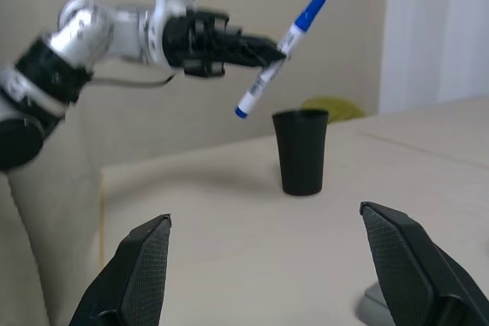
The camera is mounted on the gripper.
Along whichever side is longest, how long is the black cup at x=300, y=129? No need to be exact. 5 inches
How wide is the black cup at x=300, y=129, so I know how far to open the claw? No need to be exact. 3 inches
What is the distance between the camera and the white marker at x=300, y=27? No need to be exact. 13 inches
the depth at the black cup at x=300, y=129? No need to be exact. 19 inches
